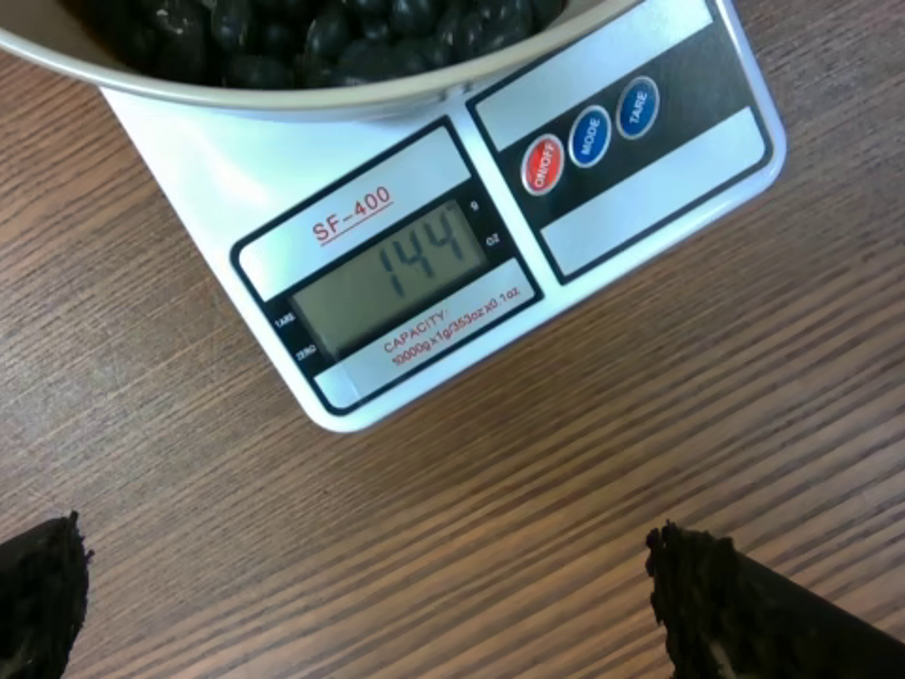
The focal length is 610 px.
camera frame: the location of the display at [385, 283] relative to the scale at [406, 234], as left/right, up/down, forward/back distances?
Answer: Left by 0.2 inches, down by 0.5 inches and forward by 0.1 inches
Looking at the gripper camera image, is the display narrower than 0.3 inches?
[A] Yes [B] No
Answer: B
